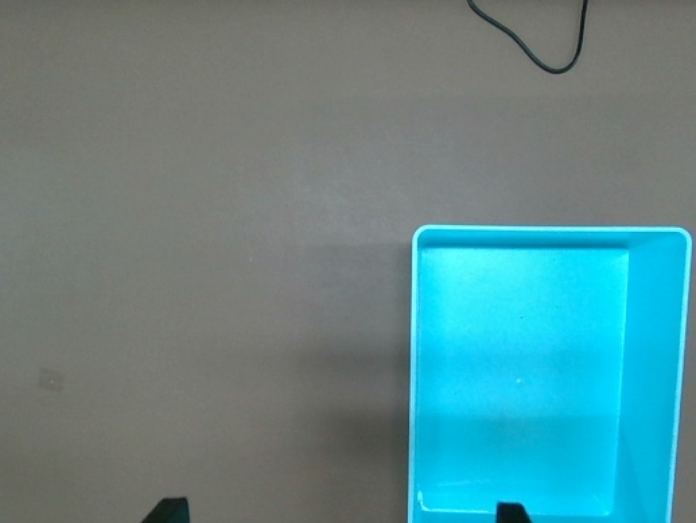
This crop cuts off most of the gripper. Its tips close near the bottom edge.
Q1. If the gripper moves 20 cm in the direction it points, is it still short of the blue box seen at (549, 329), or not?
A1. yes

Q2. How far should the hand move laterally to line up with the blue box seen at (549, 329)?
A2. right by 19.4 cm

